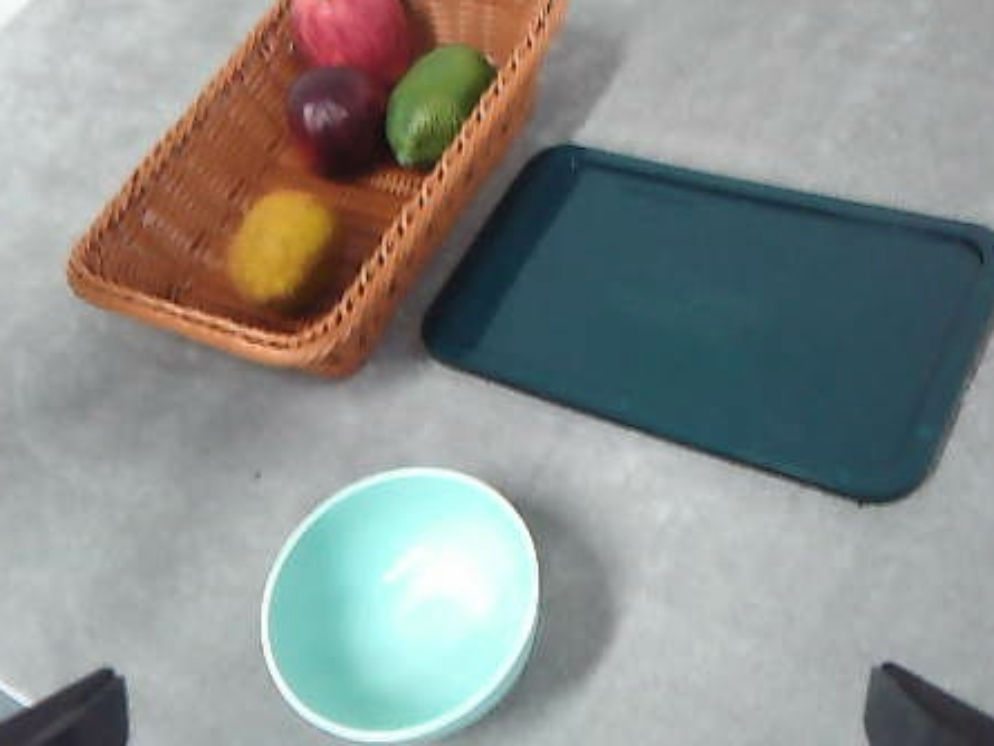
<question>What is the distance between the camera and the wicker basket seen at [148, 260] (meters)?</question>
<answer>0.598m</answer>
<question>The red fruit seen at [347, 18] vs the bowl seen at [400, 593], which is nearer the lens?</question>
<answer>The bowl</answer>
